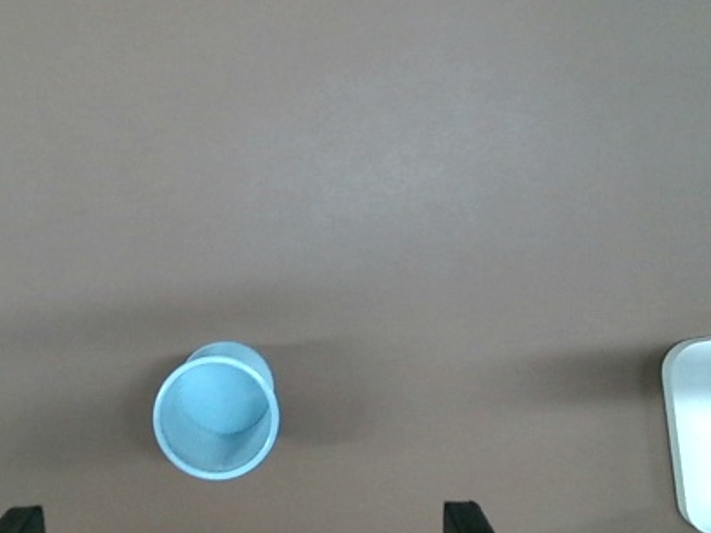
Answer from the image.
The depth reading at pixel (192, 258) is 0.56 m.
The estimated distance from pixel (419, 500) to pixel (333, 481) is 0.08 m.
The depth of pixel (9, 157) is 0.54 m.
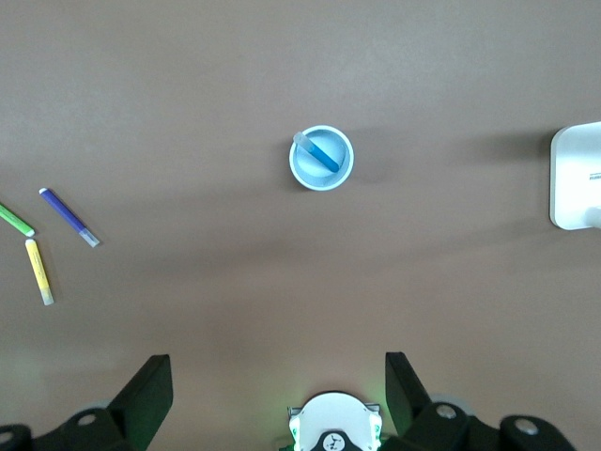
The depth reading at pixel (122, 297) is 0.70 m.
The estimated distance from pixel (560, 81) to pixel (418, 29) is 0.23 m.
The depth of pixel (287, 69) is 0.57 m.
